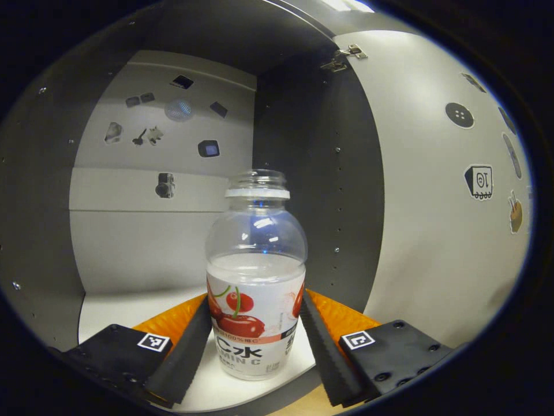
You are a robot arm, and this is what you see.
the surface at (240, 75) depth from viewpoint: 0.379 m
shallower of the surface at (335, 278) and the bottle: the bottle
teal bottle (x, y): not visible
